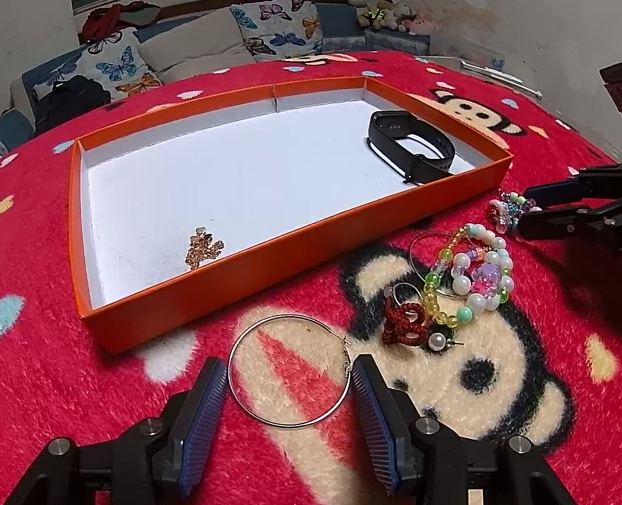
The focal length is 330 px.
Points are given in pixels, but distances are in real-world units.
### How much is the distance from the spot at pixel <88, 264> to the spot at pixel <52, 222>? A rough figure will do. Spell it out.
Ten centimetres

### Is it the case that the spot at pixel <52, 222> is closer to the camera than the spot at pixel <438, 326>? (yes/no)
No

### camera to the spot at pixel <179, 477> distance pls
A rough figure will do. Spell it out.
Six centimetres

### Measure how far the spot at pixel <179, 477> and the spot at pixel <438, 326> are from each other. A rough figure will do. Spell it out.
Twelve centimetres

